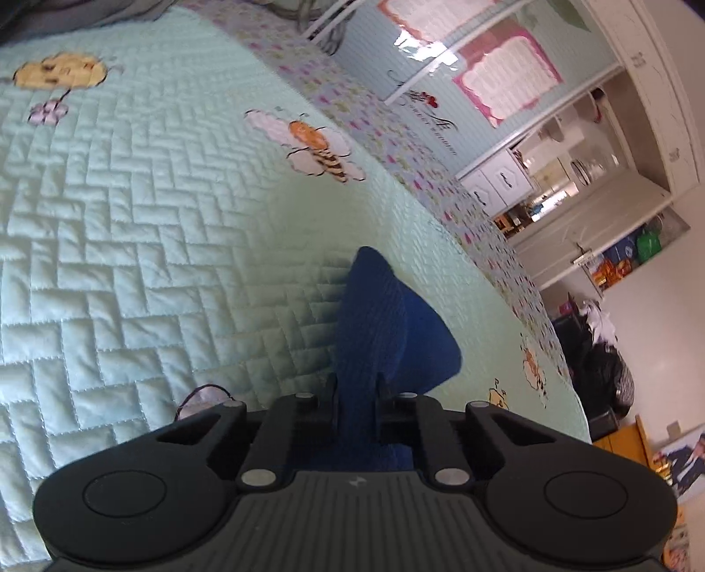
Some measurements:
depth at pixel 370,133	0.608 metres
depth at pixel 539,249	2.650 metres
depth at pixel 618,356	1.414 metres
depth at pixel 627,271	1.962 metres
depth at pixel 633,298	1.811 metres
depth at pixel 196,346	0.136 metres
